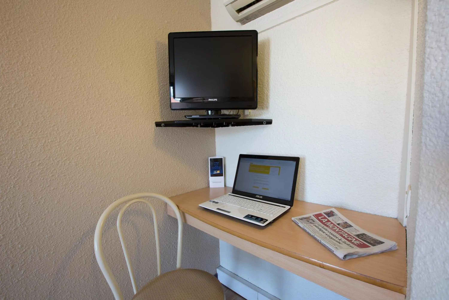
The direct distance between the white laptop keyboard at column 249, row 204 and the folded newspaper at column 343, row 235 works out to 16.9 inches.
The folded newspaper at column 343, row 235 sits 33.3 inches from the camera.
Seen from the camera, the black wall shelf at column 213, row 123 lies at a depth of 43.9 inches.
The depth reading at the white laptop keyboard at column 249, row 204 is 45.2 inches.
